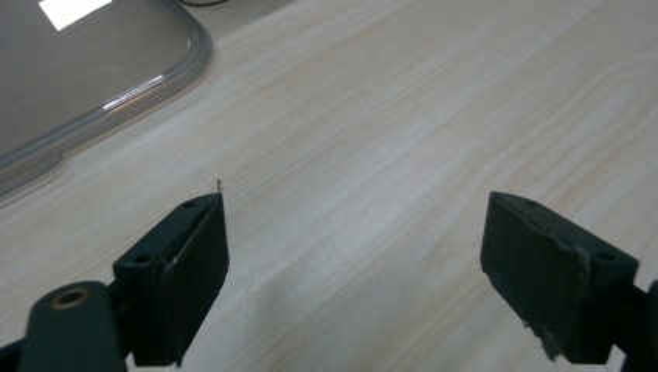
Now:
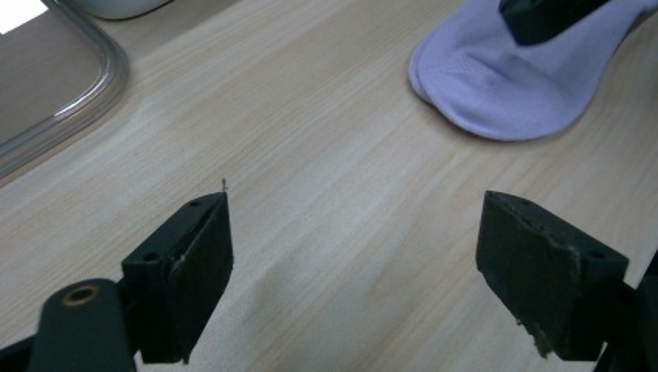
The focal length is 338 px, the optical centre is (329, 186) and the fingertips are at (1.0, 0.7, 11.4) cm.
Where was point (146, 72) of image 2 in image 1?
[226, 51]
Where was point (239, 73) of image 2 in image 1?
[310, 56]
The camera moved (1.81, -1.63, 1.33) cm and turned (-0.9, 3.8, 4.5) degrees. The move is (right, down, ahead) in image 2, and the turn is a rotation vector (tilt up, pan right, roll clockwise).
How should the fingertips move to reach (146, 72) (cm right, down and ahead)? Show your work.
Same point in image 1: (226, 51)
Lens distortion: small
With the camera's turn undone = (226, 51) rotated by (0.9, -3.8, -4.5) degrees = (189, 51)
Shift in x = 189 - 146 = 43 px
Pixels from centre = 189 - 329 = -140 px
Depth = (focal length * move right - pixels from centre * move ahead) / shift = (338 * 1.81 - (-140) * 1.33) / 43 = (611.78 - (-186.2)) / 43 = 797.98 / 43 = 18.6 cm
Right of the camera = (x - centre x) * depth / focal length = (146 - 329) * 18.6 / 338 = -10.1 cm
Down from the camera = (y - centre y) * depth / focal length = (72 - 186) * 18.6 / 338 = -6.3 cm
Offset = (right, down, depth) - fingertips = (-10.1, -6.3, 18.6) - (1.0, 0.7, 11.4) = (-11.1, -7.0, 7.2) cm
Would closing now pinch that exact spot? no
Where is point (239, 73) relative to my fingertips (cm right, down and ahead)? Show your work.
Same point in image 1: (310, 56)
Lens distortion: small
With the camera's turn undone = (310, 56) rotated by (0.9, -3.8, -4.5) degrees = (277, 52)
Shift in x = 277 - 239 = 38 px
Pixels from centre = 277 - 329 = -52 px
Depth = (focal length * move right - pixels from centre * move ahead) / shift = (338 * 1.81 - (-52) * 1.33) / 38 = (611.78 - (-69.16)) / 38 = 680.94 / 38 = 17.9 cm
Right of the camera = (x - centre x) * depth / focal length = (239 - 329) * 17.9 / 338 = -4.8 cm
Down from the camera = (y - centre y) * depth / focal length = (73 - 186) * 17.9 / 338 = -6.0 cm
Offset = (right, down, depth) - fingertips = (-4.8, -6.0, 17.9) - (1.0, 0.7, 11.4) = (-5.8, -6.7, 6.5) cm
Would closing now pinch that exact spot? no
